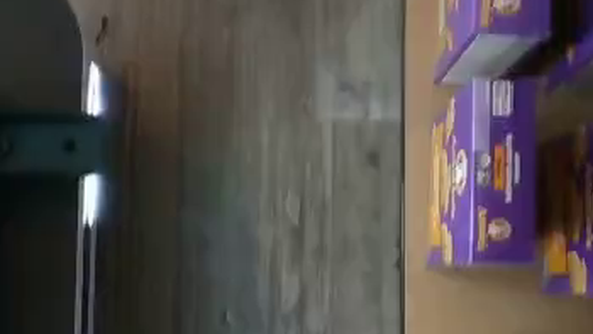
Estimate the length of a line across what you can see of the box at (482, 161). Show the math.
True span ≈ 13.4 cm
Edge pixels: (482, 80), (482, 263)
Span in pixels = 263 − 80 = 183 px
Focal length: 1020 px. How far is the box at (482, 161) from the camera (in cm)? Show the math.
Depth = focal length × true span / span in pixels = 1020 × 13.4 / 183 = 74.7 cm
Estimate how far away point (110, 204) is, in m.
1.01
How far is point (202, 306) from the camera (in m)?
1.00
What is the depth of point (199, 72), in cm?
102.9
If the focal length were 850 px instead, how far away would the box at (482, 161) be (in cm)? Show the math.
Depth = focal length × true span / span in pixels = 850 × 13.4 / 183 = 62.2 cm
